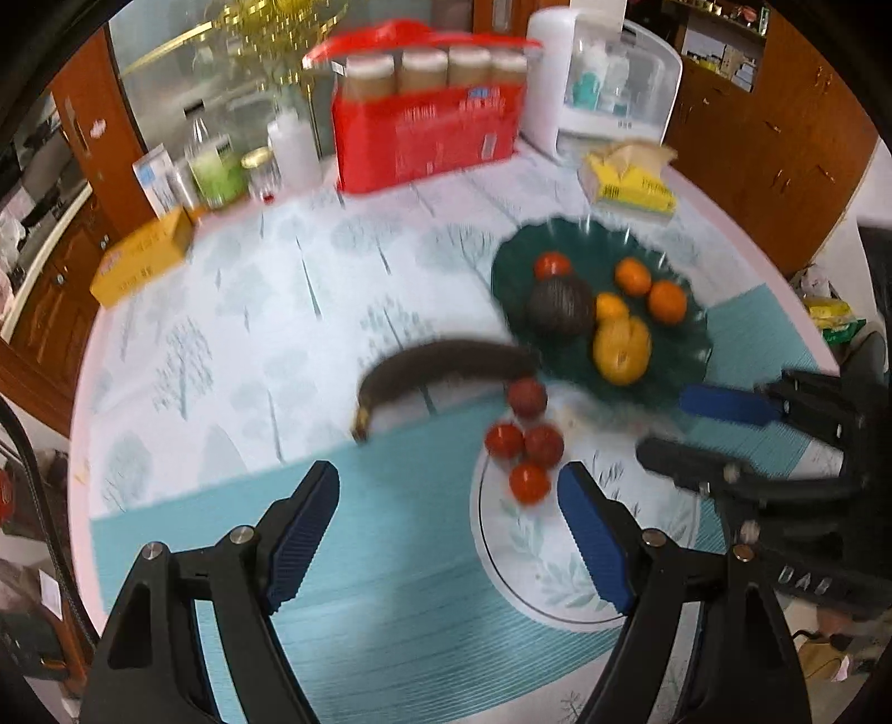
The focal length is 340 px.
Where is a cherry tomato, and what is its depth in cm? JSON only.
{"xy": [528, 481], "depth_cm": 21.7}
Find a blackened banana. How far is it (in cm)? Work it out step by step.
Pixel: (413, 368)
Edges: (358, 405), (512, 345)
Span in pixels = √((512 - 358)² + (405 - 345)²) = 165 px
Real span ≈ 12.6 cm
Depth = focal length × real span / span in pixels = 340 × 12.6 / 165 = 26.0 cm
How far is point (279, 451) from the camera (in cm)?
24.6
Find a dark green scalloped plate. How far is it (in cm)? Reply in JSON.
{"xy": [683, 348], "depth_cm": 28.4}
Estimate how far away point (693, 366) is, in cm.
26.5
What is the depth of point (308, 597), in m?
0.19
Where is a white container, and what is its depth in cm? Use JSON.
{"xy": [292, 144], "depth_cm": 36.1}
